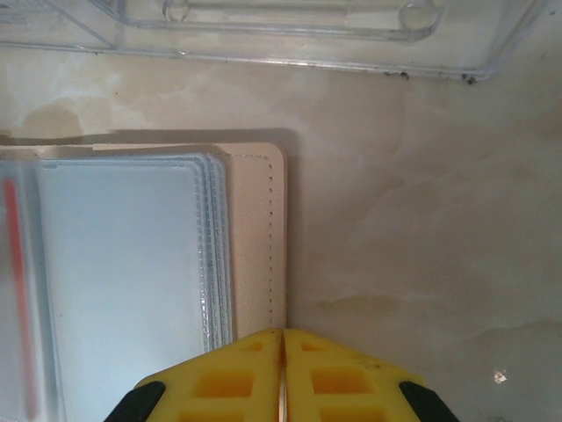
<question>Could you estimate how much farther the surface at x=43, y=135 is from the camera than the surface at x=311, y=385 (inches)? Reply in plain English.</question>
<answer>The depth gap between the surface at x=311, y=385 and the farther surface at x=43, y=135 is 2.0 inches.</answer>
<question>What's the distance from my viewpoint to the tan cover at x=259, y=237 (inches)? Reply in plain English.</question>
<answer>By my estimate, the tan cover at x=259, y=237 is 3.6 inches from the camera.</answer>
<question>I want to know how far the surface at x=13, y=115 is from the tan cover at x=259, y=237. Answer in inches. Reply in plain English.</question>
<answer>The 3D distance between the surface at x=13, y=115 and the tan cover at x=259, y=237 comes to 3.8 inches.</answer>
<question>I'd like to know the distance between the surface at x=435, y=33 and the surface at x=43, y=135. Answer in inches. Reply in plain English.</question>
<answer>From the surface at x=435, y=33 to the surface at x=43, y=135 it is 4.7 inches.</answer>
